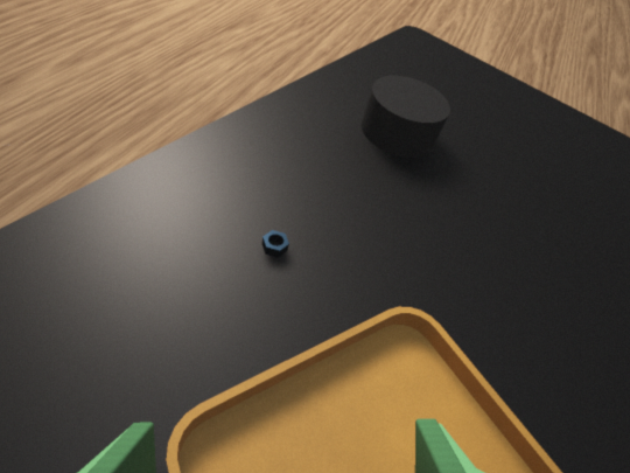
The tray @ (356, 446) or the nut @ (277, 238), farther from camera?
The nut

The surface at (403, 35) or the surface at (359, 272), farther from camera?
The surface at (403, 35)

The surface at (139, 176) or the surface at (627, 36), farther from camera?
The surface at (627, 36)

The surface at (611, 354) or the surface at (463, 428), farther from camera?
The surface at (611, 354)

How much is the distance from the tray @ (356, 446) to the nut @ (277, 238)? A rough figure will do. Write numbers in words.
Eighty-seven millimetres

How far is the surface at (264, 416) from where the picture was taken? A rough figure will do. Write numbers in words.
One hundred thirty-four millimetres

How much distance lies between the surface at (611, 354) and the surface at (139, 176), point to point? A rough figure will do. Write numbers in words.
Two hundred sixteen millimetres

